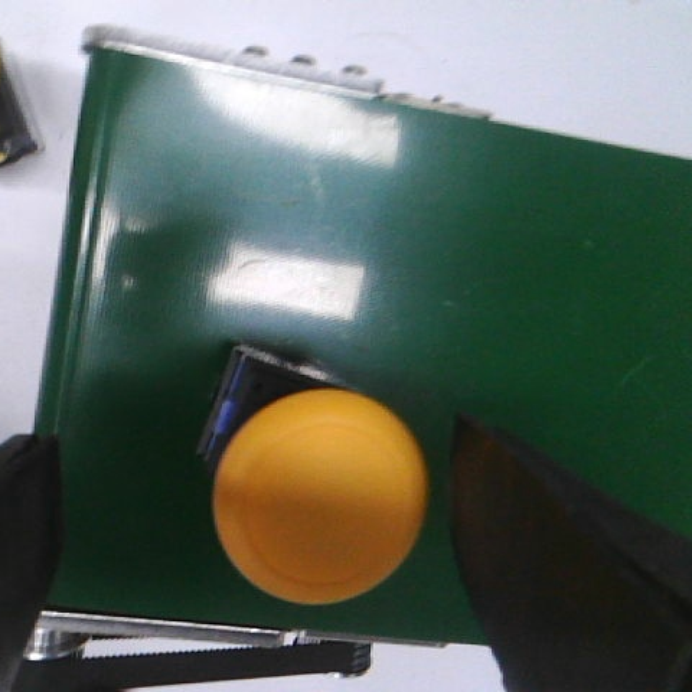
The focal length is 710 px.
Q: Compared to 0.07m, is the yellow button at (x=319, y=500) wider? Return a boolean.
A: false
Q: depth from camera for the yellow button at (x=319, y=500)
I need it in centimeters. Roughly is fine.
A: 15cm
